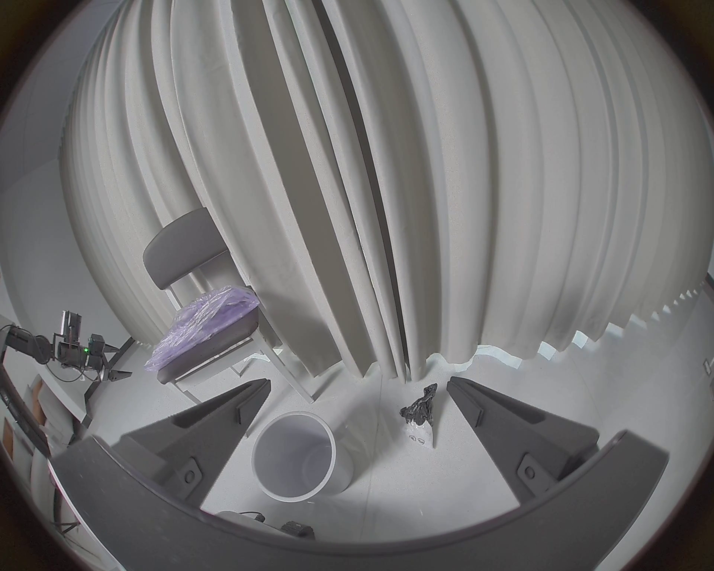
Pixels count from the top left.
Q: Check: the spot at pixel (359, 293) nearer than 100 cm to camera? Return a boolean.
A: True
Q: the depth at the spot at pixel (421, 455)? Give it in centimetres. Tell me briefly.
A: Looks like 44.4 cm.
Q: Where along the depth axis is the spot at pixel (193, 276), counting from the camera? Give it in centimetres. Tell me briefly.
A: 73.5 cm from the camera.
Q: Need depth of the spot at pixel (244, 154) from the camera. Give it in centimetres. Tell me briefly.
A: Depth: 40.1 cm.
Q: At what distance from the camera does the spot at pixel (404, 163) appear? Give it in centimetres. Tell me briefly.
A: 33.9 cm or so.
Q: Checking: how far is the spot at pixel (304, 319) from my camera right now? Give it in centimetres. Answer in a sentence.
A: The camera is 66.7 cm from the spot at pixel (304, 319).
